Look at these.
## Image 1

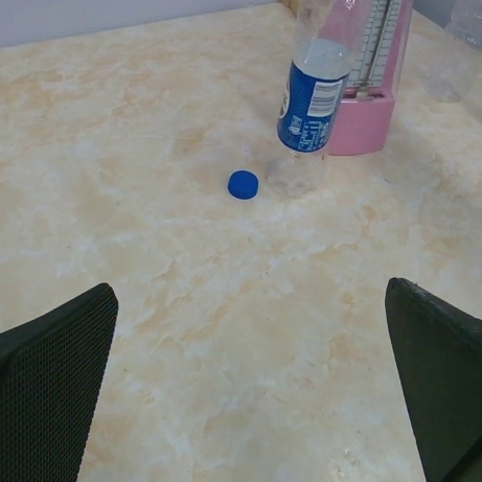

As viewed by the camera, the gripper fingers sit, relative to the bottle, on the left.
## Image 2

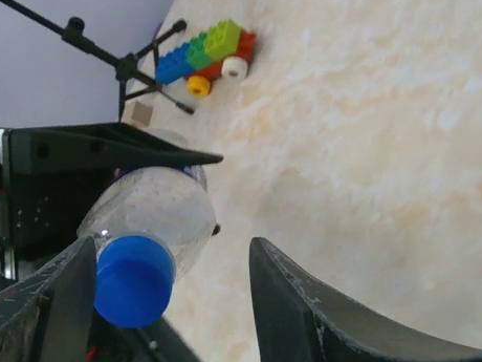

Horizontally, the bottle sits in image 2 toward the left.
